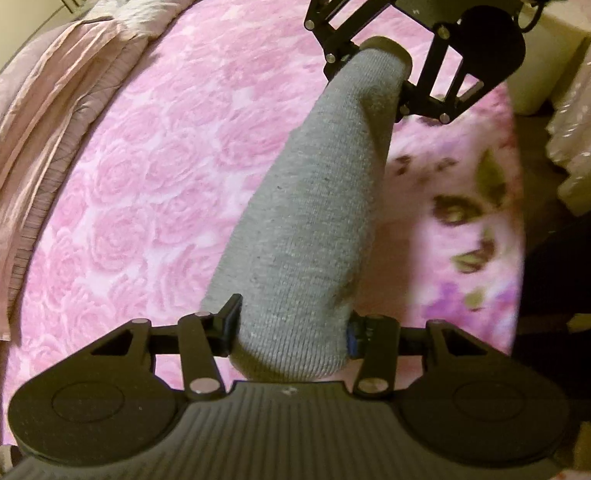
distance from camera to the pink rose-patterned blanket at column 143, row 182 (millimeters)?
393mm
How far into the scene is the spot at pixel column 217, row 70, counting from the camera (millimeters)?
460mm
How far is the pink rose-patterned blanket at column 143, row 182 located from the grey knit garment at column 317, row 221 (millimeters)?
378mm
